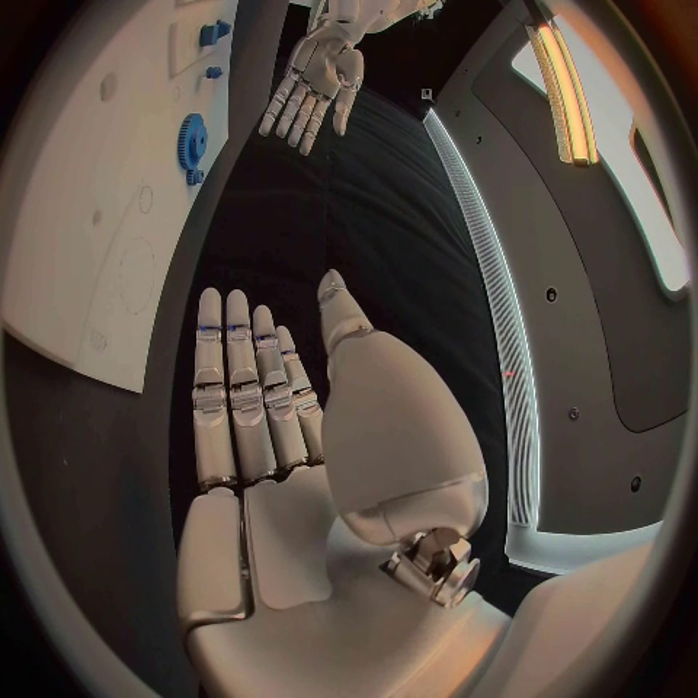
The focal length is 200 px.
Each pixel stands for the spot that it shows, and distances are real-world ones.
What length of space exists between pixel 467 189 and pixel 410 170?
791 millimetres

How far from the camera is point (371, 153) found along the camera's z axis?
110.2cm

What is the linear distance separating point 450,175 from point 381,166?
1.26 meters

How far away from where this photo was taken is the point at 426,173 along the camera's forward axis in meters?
1.40

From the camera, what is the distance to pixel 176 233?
0.20 metres

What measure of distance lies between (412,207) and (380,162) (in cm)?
35.2

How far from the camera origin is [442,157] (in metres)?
1.77

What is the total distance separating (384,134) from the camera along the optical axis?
4.250ft

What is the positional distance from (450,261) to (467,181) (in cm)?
115.7

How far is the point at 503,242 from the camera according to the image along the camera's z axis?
127.0 cm

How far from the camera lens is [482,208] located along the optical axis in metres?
1.41

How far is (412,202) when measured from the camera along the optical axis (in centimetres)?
113.3

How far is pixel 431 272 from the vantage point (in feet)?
3.31

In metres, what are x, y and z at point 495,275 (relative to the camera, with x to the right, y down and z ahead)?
(1.244, -0.479, 1.286)

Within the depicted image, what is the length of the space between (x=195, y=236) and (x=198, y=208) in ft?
0.13

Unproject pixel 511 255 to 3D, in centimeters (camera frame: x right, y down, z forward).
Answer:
(141.1, -63.0, 122.4)

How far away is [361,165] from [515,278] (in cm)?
138.2

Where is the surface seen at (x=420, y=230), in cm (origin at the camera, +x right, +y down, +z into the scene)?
(48.0, -58.8, 108.2)
